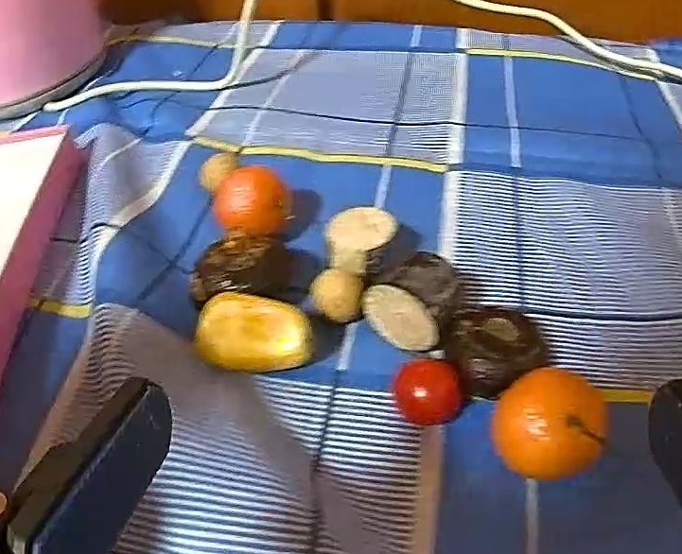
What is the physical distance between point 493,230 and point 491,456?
0.134 metres

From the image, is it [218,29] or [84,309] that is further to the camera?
[218,29]

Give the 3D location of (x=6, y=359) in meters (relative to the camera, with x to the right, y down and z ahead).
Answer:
(-0.157, 0.042, 0.239)

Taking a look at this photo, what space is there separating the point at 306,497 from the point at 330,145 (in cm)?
23.8

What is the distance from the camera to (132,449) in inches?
3.77

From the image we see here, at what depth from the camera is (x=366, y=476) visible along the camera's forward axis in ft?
0.677

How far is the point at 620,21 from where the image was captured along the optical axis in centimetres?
45.8

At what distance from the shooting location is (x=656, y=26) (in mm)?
451

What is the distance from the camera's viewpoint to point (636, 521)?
0.180m

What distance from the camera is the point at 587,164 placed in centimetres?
33.1

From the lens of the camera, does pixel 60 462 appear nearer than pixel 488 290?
Yes

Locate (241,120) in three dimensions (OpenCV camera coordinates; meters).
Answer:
(-0.069, -0.105, 0.382)

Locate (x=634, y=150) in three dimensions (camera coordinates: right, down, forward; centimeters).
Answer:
(19.0, -7.9, 33.7)

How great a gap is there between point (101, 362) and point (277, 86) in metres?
0.266

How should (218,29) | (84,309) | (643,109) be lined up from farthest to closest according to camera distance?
(218,29) → (643,109) → (84,309)

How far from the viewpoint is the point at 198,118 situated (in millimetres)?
387

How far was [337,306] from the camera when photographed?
0.828ft

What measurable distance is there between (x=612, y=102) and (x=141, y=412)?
1.303 ft

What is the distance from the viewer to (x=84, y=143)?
14.52 inches

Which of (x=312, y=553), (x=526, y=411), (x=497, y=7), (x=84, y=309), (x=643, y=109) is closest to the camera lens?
(x=312, y=553)

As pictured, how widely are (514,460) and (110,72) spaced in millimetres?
439

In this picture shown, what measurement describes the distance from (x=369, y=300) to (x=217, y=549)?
4.83 inches

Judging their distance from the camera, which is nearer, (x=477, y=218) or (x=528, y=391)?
(x=528, y=391)
